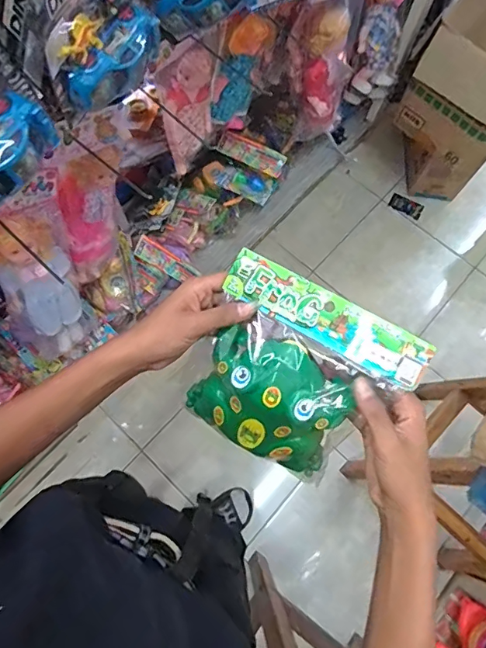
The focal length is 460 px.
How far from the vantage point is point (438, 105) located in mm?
1216

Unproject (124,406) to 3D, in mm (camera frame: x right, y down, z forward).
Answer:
(-354, 242, 1392)

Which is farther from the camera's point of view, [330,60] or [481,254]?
[481,254]

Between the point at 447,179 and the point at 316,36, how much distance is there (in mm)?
750

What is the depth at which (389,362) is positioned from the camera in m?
0.404

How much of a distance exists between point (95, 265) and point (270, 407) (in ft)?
2.678

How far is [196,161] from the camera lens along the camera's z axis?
1.363 metres

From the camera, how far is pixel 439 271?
157.3 cm

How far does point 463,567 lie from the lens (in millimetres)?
1203

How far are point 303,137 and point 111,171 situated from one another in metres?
0.650

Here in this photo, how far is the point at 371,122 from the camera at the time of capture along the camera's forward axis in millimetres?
1621

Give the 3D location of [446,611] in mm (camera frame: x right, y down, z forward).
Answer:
(493, 698, 1197)

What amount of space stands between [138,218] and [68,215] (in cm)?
46.0

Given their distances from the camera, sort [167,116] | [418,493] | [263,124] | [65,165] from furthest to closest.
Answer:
[263,124]
[167,116]
[65,165]
[418,493]

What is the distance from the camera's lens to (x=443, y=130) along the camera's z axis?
49.94 inches

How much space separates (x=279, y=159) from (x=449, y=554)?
3.882 ft

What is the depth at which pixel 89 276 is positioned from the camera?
1.114 meters

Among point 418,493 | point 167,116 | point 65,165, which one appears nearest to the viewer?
point 418,493

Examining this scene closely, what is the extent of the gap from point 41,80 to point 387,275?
4.133ft

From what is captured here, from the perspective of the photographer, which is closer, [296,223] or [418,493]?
[418,493]

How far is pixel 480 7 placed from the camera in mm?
1249

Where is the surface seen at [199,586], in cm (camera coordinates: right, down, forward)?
(-4.3, 25.2, 46.6)
